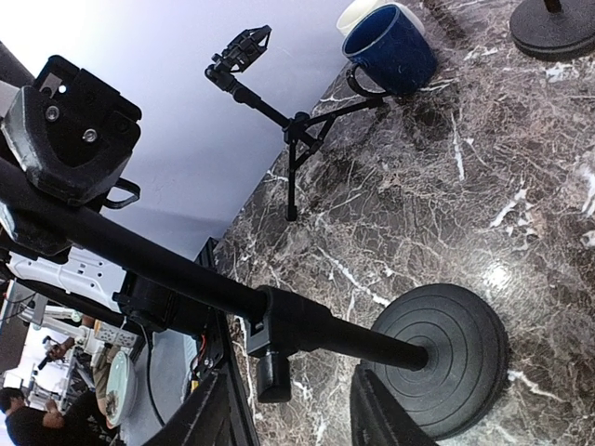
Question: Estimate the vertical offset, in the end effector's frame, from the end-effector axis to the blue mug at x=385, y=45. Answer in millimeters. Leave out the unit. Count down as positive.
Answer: -132

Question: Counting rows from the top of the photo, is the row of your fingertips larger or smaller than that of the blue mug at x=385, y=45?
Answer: larger

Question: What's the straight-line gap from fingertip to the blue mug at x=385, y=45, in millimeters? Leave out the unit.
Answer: 328

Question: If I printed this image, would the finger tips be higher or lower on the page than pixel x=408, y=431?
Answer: higher

